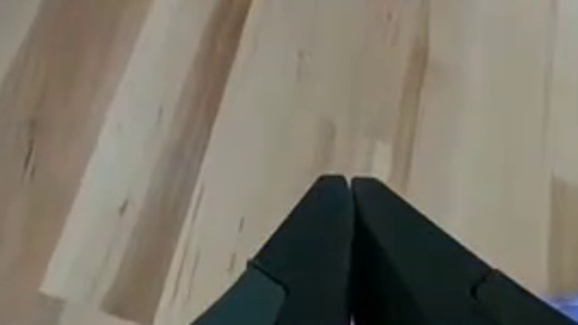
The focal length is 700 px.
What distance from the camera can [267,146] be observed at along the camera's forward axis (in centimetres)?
32.0

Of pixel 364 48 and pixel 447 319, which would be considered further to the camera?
pixel 364 48

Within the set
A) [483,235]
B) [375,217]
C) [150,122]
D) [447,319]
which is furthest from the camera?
[483,235]

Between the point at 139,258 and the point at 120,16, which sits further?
the point at 120,16

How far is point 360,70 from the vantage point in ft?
1.16

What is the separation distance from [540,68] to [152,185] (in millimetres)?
238

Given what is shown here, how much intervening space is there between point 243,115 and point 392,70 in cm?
8.9

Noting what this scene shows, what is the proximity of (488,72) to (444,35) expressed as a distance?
0.03m

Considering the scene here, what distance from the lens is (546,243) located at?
36.3cm

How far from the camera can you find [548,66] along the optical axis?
40.5 centimetres

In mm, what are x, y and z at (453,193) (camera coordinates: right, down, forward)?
(82, 15, 350)

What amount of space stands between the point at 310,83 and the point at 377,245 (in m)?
0.26

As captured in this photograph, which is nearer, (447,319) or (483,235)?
(447,319)

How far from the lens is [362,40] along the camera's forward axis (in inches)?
14.16

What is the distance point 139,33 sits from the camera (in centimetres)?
31.4

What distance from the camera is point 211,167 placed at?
0.31 meters

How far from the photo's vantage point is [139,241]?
0.28 m

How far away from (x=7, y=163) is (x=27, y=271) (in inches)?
1.69

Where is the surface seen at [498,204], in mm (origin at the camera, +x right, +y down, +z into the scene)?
(107, 21, 359)

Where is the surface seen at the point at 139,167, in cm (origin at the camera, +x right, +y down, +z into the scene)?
(-6.2, 0.2, 29.5)

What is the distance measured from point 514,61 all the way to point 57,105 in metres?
0.25

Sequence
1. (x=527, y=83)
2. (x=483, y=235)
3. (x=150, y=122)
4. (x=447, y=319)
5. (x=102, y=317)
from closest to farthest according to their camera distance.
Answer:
(x=447, y=319)
(x=102, y=317)
(x=150, y=122)
(x=483, y=235)
(x=527, y=83)

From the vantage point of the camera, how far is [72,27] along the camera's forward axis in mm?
302
